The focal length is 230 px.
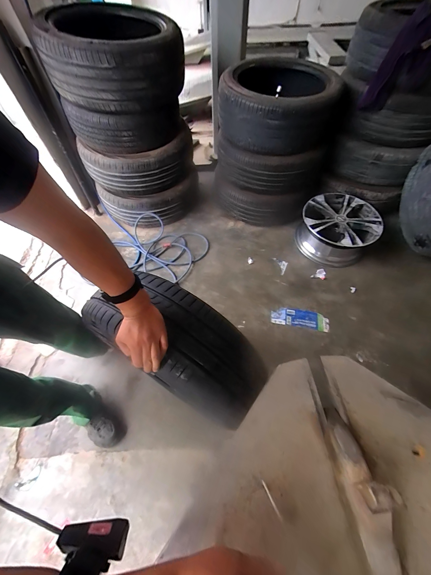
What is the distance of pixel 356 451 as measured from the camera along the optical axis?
33.5 cm

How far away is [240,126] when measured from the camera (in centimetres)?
113.5

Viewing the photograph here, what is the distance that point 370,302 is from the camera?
1207 millimetres

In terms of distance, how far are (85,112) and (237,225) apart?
3.077 ft

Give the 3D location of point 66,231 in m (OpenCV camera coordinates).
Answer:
(-0.202, -0.076, 0.314)

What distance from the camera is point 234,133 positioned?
1179 millimetres

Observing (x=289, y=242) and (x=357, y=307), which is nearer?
(x=357, y=307)

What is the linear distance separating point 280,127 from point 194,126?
127.0cm

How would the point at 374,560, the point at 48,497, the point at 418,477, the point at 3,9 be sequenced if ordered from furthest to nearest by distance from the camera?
the point at 3,9
the point at 48,497
the point at 418,477
the point at 374,560

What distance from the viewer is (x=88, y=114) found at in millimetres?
1047

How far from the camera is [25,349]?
42.17 inches

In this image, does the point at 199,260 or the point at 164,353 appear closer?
the point at 164,353

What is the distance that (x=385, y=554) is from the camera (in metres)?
0.284

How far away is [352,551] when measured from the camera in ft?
0.986

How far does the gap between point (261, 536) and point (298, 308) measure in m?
1.004

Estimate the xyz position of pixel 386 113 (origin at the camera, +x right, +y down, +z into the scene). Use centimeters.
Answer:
(81.4, -83.1, 110.5)

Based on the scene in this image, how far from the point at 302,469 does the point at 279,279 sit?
1033mm

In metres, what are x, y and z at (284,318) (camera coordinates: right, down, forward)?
(0.356, 0.161, 1.191)

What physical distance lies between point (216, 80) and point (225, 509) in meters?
1.887

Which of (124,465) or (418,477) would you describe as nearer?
(418,477)

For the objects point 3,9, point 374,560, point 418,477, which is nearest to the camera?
point 374,560

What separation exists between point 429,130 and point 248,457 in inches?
64.76

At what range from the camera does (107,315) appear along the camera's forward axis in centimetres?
55.6
